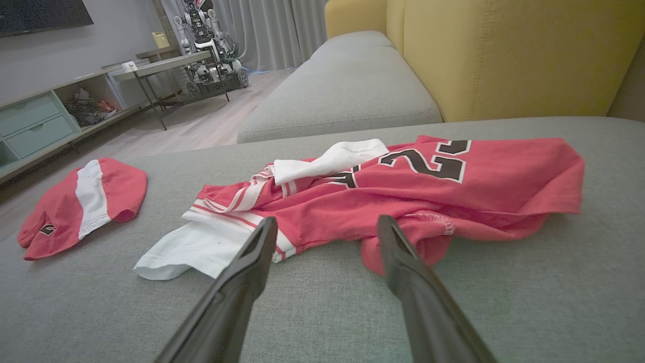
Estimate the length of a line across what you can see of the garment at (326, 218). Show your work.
Physical span ≈ 40.6 cm
Edge pixels: (147, 252), (583, 170)
Span in the image = √((583 − 147)² + (252 − 170)²) = 444 px
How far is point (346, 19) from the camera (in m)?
2.258
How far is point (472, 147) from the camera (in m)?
0.238
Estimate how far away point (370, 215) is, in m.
0.204
